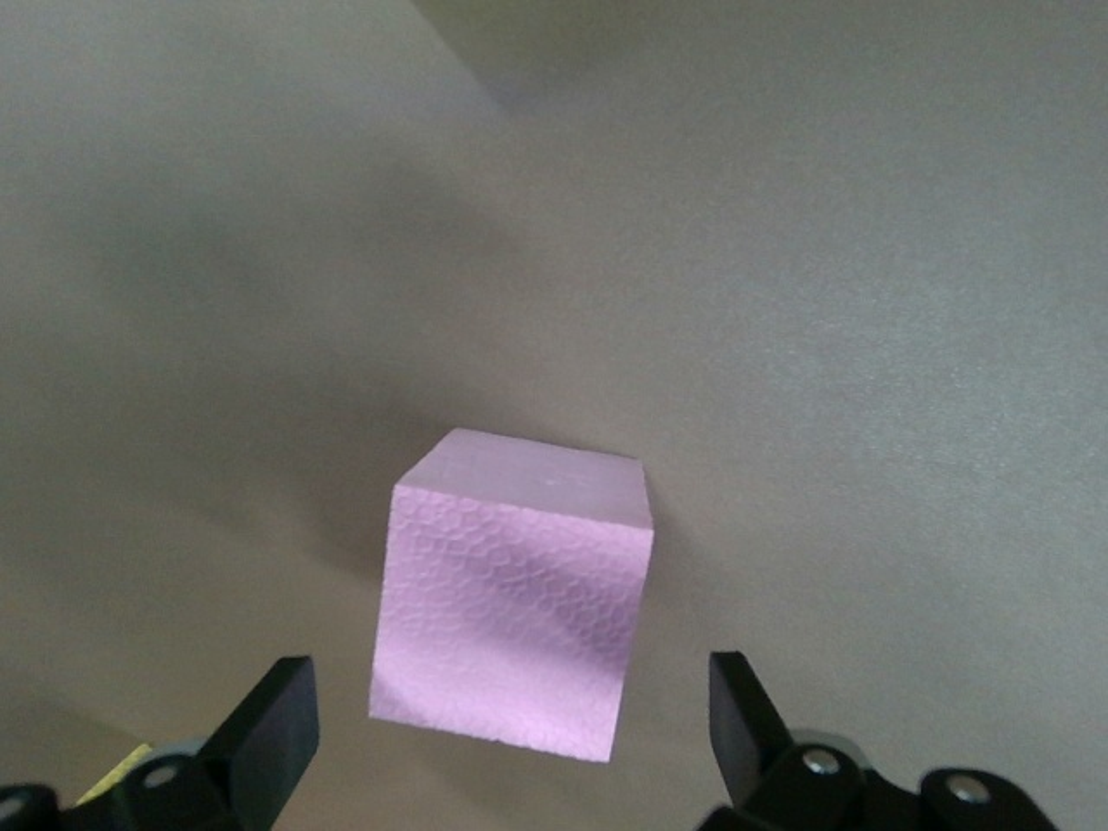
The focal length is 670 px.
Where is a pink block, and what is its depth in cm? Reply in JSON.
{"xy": [521, 537], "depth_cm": 15.1}
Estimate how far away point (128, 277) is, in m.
0.214
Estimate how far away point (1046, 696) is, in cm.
20.9
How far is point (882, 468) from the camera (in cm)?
20.2
